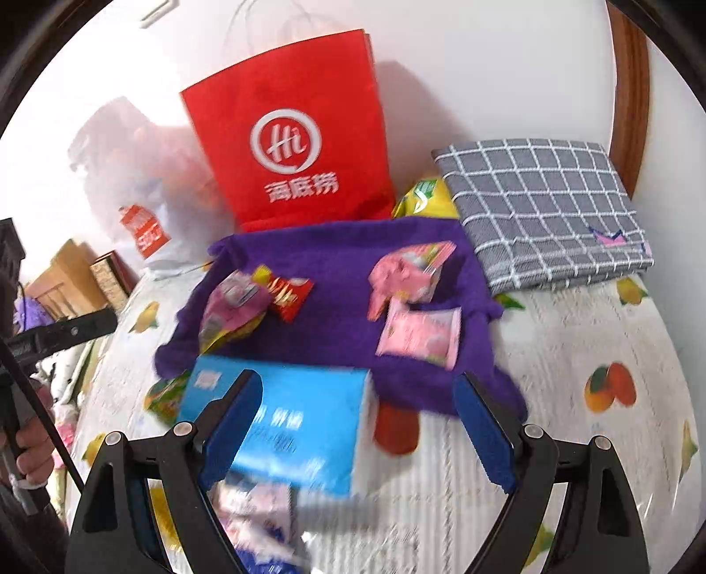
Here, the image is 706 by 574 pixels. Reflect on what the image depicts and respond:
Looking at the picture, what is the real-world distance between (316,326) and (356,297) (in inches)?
2.12

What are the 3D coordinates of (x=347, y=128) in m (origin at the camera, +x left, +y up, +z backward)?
(0.012, 0.189, -0.256)

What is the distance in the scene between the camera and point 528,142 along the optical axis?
30.0 centimetres

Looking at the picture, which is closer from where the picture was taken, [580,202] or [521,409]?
[521,409]

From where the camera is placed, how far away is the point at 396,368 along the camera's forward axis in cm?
23.5

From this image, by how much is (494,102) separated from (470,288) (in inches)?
12.04

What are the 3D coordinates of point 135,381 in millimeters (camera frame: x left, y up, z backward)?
(311, -113, -271)

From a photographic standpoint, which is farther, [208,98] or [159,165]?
[159,165]

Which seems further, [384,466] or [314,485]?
[384,466]

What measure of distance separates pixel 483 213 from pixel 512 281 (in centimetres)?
8.9

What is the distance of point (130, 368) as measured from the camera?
287 mm

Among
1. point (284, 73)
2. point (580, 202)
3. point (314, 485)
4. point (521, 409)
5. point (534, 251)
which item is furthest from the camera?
point (580, 202)

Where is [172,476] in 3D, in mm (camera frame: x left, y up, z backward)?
(47, -44, -46)

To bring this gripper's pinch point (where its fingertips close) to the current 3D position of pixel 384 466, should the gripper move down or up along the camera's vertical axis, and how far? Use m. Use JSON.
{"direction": "down", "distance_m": 0.094}

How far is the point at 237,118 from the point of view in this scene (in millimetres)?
240

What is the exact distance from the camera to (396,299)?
25.0 cm

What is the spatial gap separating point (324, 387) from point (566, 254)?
0.974 ft

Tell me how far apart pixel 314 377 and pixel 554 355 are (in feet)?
0.737

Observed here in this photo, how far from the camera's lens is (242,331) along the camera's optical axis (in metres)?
0.245

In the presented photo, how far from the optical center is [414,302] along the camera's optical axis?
251 mm

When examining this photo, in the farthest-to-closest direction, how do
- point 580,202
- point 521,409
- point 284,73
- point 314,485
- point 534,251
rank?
point 580,202 → point 534,251 → point 284,73 → point 521,409 → point 314,485

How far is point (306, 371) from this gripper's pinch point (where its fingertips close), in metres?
0.073

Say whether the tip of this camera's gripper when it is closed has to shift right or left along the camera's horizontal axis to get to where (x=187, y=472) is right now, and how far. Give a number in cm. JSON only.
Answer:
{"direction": "left", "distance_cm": 4.4}

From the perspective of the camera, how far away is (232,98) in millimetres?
219

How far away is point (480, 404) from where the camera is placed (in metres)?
0.082

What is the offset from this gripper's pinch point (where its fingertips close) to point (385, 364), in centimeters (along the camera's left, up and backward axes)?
(-2.3, -2.1, -11.2)

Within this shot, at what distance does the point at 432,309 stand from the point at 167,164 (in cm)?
39.5
